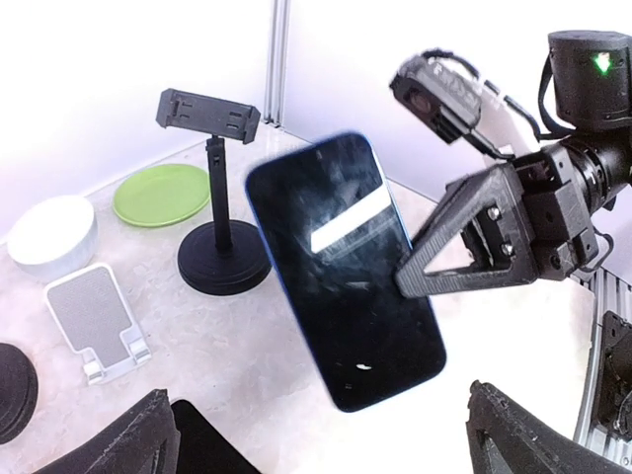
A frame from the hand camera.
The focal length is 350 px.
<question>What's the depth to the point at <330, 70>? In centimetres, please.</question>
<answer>63.1 cm</answer>
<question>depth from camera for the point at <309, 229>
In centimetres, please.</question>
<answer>17.7 cm</answer>
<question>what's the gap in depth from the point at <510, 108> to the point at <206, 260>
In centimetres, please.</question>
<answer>20.4 cm</answer>
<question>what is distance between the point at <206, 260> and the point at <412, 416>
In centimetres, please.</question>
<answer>26.6 cm</answer>
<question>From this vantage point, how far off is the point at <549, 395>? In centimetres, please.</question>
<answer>29.1 cm</answer>
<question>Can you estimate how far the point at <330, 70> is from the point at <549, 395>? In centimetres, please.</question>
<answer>64.3 cm</answer>
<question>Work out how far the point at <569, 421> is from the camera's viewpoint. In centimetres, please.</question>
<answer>26.6 cm</answer>
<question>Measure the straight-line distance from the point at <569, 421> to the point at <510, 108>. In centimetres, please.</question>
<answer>32.5 cm</answer>
